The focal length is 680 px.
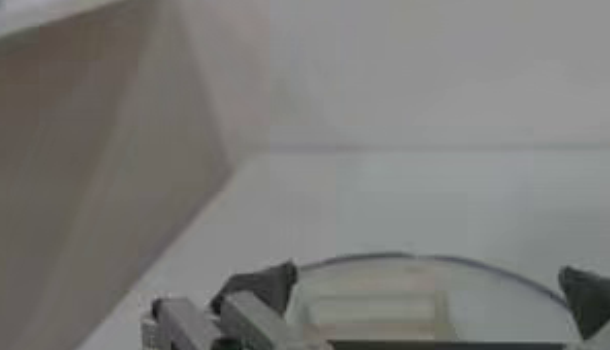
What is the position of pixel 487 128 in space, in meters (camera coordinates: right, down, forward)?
(0.199, -0.050, 0.718)

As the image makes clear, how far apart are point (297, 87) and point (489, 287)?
0.349m

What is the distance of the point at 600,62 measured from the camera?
0.658 meters

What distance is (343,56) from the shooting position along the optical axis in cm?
72.2

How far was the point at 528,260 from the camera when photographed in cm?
51.0

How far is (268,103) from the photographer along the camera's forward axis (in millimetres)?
768

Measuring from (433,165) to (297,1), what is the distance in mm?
223

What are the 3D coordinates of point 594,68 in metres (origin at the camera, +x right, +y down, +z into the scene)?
(0.300, -0.109, 0.662)

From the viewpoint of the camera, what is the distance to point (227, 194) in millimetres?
706

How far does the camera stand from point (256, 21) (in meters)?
0.729

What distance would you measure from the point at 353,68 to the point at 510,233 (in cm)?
26.5

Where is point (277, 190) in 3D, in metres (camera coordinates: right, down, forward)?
(-0.025, 0.014, 0.699)

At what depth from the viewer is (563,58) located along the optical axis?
665 mm

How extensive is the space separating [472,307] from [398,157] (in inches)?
11.33

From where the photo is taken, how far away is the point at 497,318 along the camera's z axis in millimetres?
450

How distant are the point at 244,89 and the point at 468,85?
24.9 cm

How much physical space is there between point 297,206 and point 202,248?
98 mm

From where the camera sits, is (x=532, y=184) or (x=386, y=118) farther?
(x=386, y=118)

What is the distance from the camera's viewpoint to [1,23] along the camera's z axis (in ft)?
1.733
